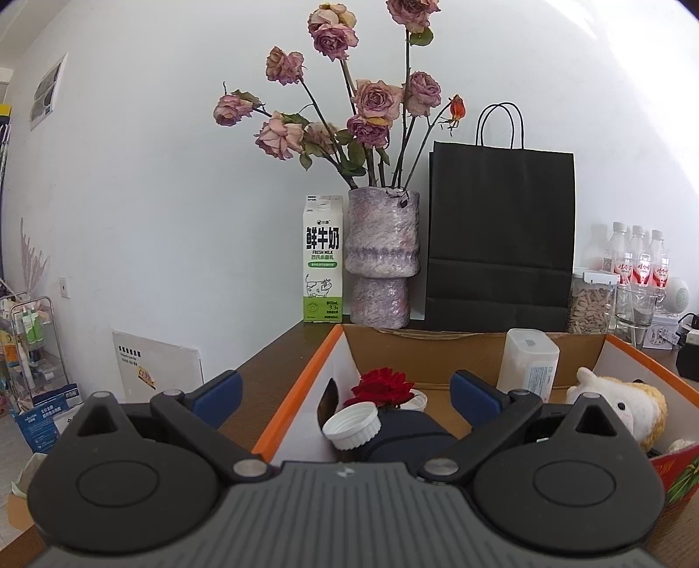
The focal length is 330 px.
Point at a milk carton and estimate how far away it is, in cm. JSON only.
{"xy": [322, 259], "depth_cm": 58.3}
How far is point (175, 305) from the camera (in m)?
0.819
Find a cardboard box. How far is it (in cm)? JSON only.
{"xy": [302, 380], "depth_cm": 21.7}
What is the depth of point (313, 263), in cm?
58.4
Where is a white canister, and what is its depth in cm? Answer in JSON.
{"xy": [530, 360], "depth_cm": 23.8}
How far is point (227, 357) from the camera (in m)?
0.802
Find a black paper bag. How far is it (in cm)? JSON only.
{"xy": [500, 236], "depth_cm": 49.0}
